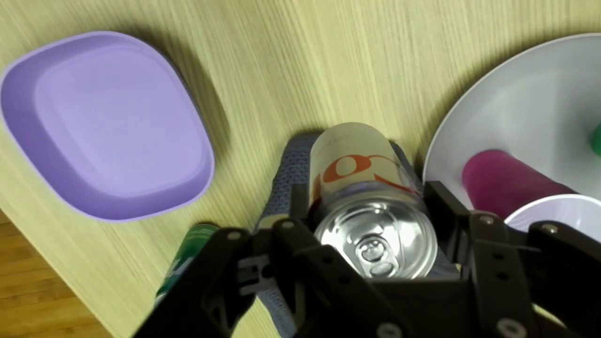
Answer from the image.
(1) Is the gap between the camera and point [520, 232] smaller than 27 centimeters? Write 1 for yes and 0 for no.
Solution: 1
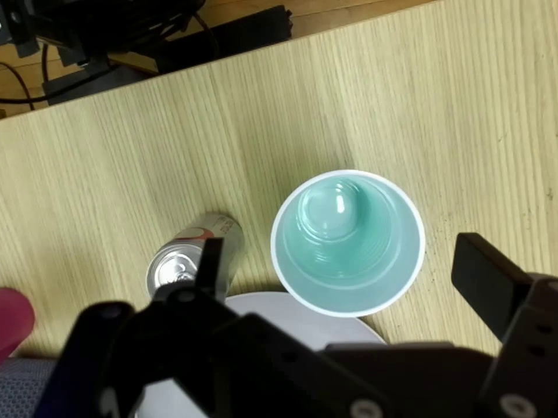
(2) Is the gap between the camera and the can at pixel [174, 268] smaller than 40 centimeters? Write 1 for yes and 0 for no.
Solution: 1
